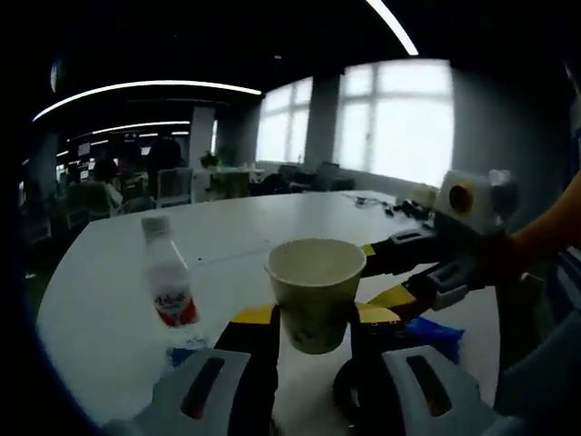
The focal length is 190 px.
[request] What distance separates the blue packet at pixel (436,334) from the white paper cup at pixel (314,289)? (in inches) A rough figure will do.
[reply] 9 inches
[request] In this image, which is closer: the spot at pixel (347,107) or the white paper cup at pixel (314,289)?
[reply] The white paper cup at pixel (314,289)
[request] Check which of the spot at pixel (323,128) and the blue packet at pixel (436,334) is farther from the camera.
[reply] The spot at pixel (323,128)
